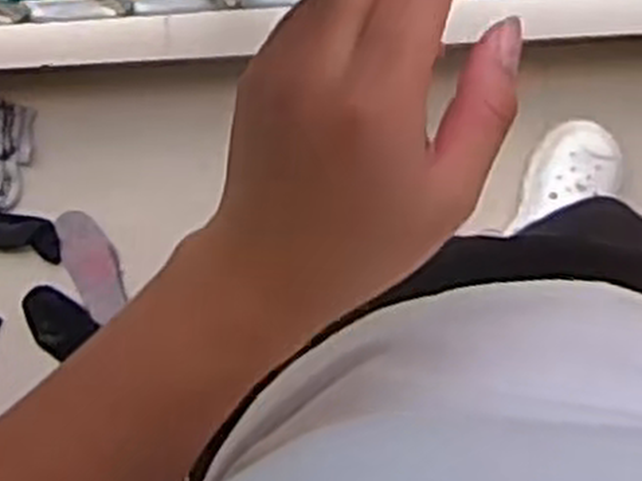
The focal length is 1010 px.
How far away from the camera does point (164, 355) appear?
335 millimetres

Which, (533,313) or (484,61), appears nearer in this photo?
(484,61)

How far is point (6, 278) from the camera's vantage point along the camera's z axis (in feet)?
4.589

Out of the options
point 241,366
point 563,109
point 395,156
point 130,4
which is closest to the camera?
point 395,156

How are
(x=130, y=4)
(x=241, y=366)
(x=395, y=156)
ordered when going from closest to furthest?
1. (x=395, y=156)
2. (x=241, y=366)
3. (x=130, y=4)

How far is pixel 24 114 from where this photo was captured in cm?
136.2

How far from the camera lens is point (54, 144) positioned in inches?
54.04

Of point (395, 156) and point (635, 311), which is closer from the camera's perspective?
point (395, 156)

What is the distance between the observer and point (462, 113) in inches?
12.64

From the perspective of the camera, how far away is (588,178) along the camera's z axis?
4.393 ft

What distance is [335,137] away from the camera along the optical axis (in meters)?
0.297

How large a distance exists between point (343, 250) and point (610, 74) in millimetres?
1296

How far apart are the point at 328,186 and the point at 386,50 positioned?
4.3 cm

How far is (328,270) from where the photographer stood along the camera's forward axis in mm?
312

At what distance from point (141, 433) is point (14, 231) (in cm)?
111.2

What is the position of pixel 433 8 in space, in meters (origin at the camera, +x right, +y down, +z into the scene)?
(0.032, -0.067, 0.298)

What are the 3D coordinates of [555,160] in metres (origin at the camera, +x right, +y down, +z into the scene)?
(0.293, -0.105, 1.357)

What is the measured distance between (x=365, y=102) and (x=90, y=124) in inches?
44.91

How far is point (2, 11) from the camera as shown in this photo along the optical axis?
1.117 meters

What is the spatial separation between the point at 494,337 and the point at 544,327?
0.021 m

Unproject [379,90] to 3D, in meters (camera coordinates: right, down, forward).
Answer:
(0.016, -0.043, 0.294)

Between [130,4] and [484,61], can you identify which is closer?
[484,61]
